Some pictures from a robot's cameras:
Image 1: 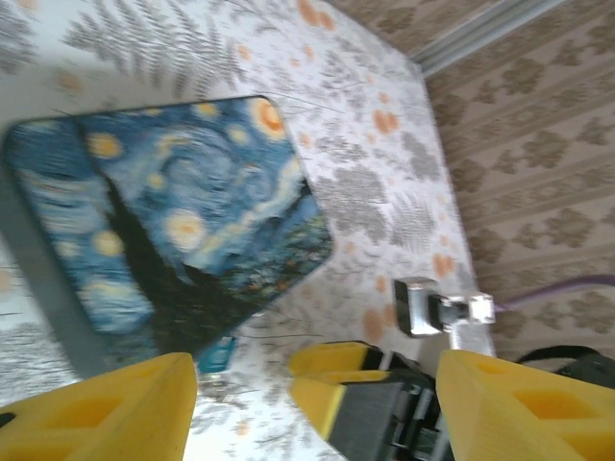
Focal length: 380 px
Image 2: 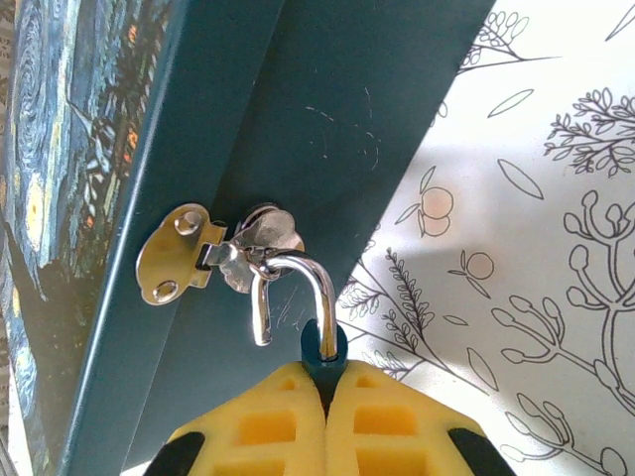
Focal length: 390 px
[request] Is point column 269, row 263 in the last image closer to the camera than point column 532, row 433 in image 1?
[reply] No
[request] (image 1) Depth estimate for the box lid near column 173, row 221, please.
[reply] 19.2 centimetres
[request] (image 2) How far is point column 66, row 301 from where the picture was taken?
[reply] 8.6 centimetres
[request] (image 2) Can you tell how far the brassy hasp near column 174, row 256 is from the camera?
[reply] 7.0 centimetres
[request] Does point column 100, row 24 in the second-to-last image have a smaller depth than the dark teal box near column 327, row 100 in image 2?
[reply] No
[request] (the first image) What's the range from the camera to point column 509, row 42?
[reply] 68.1 centimetres
